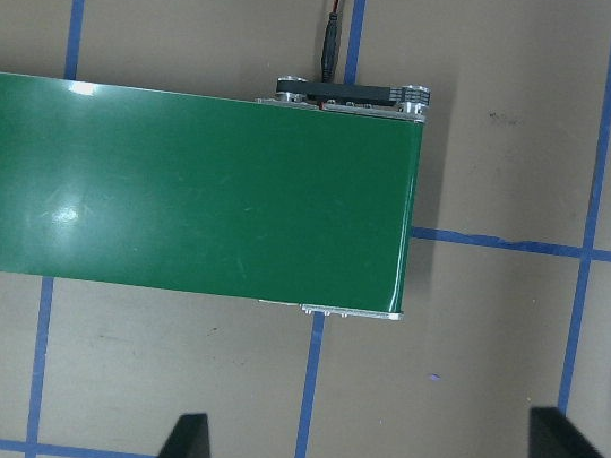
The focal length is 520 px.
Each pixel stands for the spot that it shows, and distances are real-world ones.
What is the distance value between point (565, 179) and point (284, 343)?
0.982 ft

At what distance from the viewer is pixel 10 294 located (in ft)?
1.573

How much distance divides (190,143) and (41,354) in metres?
0.248

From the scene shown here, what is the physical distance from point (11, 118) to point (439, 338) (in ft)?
1.310

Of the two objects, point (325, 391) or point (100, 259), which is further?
point (325, 391)

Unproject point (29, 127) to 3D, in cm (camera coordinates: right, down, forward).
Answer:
(-20.6, -7.6, 40.0)

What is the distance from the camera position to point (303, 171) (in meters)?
0.403

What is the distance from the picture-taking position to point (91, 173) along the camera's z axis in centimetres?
40.4

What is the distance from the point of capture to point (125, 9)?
1.519 ft

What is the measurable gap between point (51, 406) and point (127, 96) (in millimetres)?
293

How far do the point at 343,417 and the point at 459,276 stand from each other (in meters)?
0.171

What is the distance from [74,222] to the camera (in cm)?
40.6

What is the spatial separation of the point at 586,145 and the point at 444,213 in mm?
146

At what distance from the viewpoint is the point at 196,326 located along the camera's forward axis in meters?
0.481

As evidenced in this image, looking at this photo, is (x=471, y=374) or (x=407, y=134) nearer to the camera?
(x=407, y=134)

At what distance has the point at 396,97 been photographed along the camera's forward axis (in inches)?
15.69

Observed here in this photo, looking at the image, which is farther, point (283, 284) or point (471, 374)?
point (471, 374)

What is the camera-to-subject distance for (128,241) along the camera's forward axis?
1.336 feet

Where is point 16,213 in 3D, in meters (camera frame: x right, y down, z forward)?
(-0.219, -0.012, 0.405)

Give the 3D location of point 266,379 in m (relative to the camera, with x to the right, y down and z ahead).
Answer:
(-0.036, 0.139, 0.485)

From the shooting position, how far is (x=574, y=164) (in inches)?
18.55
